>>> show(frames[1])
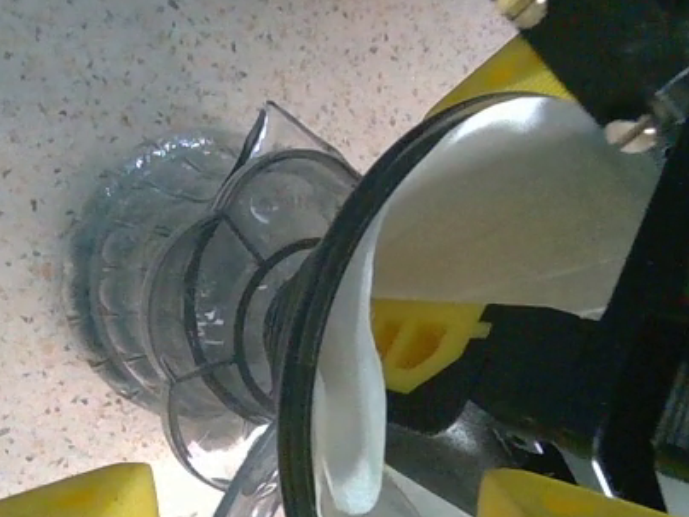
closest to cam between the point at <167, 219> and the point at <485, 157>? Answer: point at <485, 157>
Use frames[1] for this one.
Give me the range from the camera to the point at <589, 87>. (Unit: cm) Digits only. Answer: 8.7
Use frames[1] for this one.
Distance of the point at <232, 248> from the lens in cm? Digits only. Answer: 16.5
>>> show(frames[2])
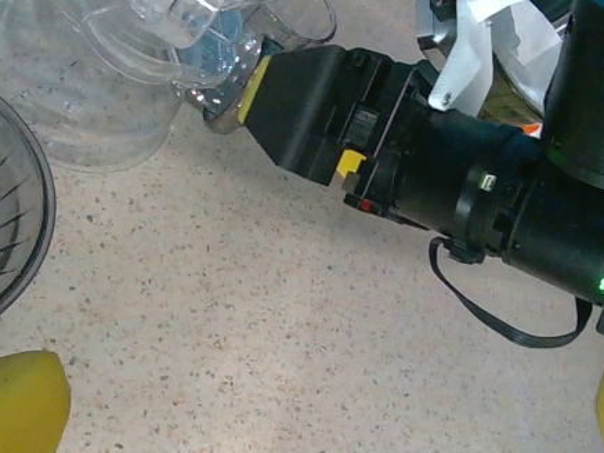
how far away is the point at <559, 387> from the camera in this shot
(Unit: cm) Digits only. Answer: 56.9
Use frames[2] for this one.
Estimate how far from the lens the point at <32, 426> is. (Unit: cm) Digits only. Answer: 8.8
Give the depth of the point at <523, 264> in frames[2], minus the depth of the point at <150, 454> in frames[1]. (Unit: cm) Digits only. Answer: -4.4
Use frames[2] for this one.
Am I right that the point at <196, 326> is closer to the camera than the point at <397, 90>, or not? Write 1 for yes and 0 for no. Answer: 0
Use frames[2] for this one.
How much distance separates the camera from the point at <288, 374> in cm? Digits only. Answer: 34.1
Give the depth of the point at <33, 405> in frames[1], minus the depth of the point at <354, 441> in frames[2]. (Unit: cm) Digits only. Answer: -12.1
